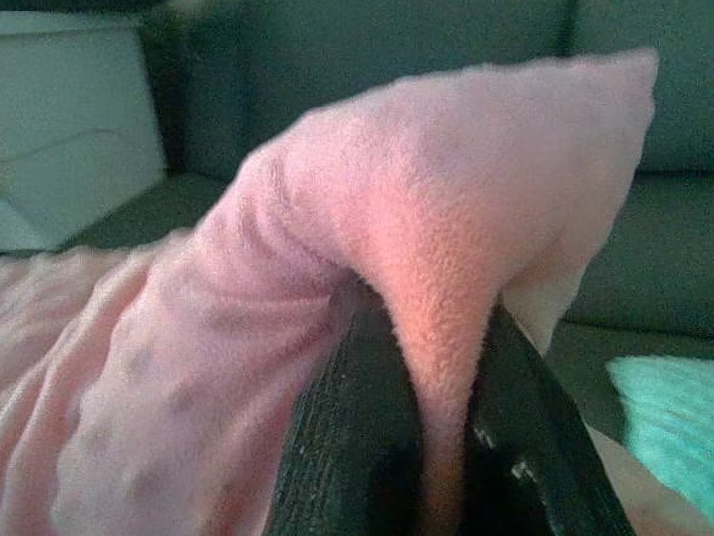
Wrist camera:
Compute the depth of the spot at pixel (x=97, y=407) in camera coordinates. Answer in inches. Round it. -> 4 inches.
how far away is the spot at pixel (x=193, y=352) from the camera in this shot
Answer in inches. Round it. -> 4 inches.
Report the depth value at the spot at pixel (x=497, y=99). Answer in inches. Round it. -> 3 inches.
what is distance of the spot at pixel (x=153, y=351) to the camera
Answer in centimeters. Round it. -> 11 centimeters.
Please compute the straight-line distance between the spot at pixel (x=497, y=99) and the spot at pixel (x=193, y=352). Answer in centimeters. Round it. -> 8 centimeters.
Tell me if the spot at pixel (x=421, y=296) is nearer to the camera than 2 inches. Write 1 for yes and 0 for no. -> 0
